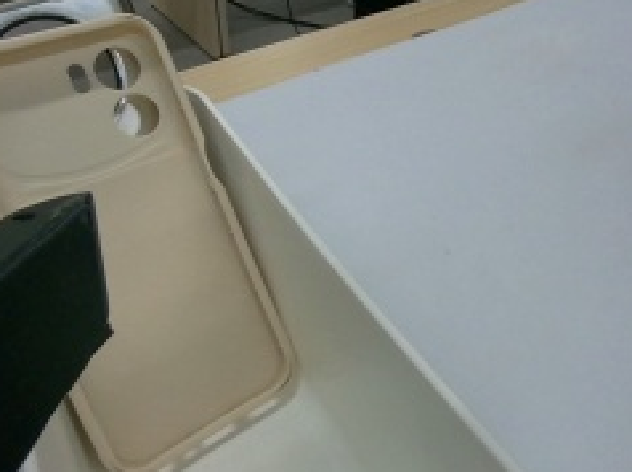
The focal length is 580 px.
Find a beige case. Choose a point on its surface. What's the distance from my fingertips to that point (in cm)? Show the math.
Where the fingertips would meet: at (385, 208), depth ≈ 11.4 cm
Beige case: at (70, 110), depth ≈ 22.5 cm
Forward = object depth - fingertip depth = 22.5 - 11.4 = 11.1 cm
Right of the fingertips ≈ -11.4 cm
Down from the fingertips ≈ -3.1 cm
Total distance = sqrt(forward^2 + right^2 + down^2) = sqrt(11.1^2 + (-11.4)^2 + (-3.1)^2) = 16.2 cm
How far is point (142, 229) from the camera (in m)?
0.230
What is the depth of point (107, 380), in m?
0.217
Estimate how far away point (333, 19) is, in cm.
201.8
